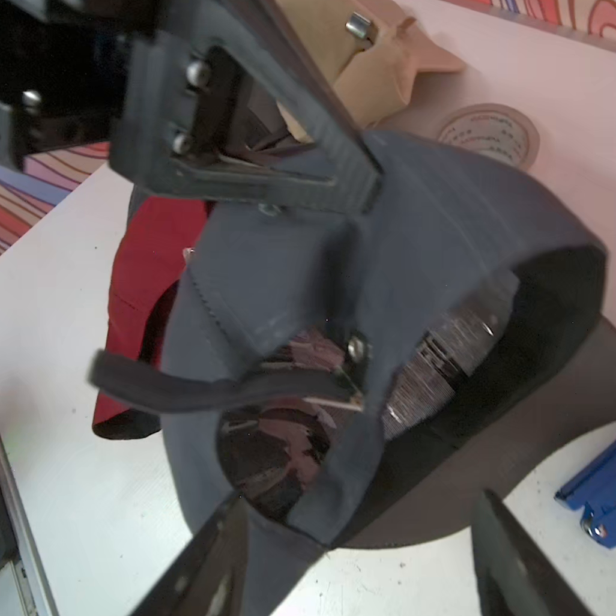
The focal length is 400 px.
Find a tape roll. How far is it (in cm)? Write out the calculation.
Location: (489, 129)
Edges: (449, 115), (538, 146)
Size in pixels = √((538 - 449)² + (146 - 115)²) = 94 px
Physical size ≈ 8.9 cm
Depth = focal length · physical size / size in pixels = 400 · 8.9 / 94 = 37.9 cm
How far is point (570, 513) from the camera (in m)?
0.267
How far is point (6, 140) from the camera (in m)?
0.108
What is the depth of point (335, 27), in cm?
44.3
